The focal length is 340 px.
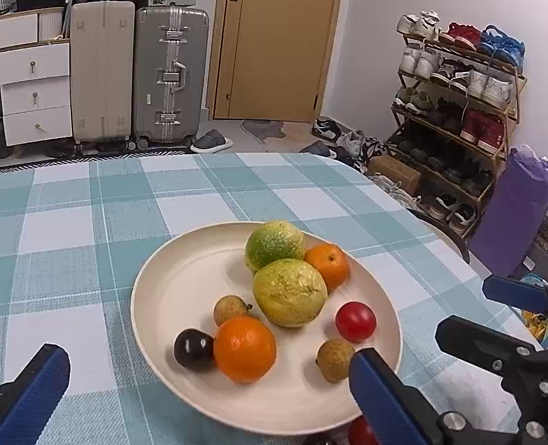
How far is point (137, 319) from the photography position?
0.625 ft

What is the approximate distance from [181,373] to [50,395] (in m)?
0.12

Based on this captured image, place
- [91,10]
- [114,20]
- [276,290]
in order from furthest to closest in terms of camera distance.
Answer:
1. [114,20]
2. [91,10]
3. [276,290]

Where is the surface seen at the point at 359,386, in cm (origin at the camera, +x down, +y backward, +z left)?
(5.4, -10.2, -3.2)

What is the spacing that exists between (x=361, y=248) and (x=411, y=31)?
1672 mm

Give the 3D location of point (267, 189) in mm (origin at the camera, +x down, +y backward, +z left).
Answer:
(-43, -438, 8)

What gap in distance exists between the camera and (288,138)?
2185 mm

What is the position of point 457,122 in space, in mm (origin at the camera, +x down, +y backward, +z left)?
(-502, -1444, -931)

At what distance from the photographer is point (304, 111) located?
257.4 centimetres

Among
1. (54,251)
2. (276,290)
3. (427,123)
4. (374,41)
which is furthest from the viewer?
(374,41)

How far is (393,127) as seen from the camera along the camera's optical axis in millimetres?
2066

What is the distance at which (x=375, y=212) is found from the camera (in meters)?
0.45

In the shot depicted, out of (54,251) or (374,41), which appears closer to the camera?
(54,251)

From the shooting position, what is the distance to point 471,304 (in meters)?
0.33

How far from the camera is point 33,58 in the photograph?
106.0 centimetres

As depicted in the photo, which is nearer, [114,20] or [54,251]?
[54,251]

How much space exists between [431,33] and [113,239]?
176.9 centimetres

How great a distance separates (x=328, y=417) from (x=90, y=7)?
1.62 m

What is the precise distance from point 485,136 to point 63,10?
78.14 inches

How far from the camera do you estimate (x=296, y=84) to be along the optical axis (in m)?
2.40

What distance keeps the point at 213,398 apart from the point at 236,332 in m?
0.04

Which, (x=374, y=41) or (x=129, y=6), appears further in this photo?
(x=374, y=41)

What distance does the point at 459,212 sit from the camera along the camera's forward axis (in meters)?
1.51
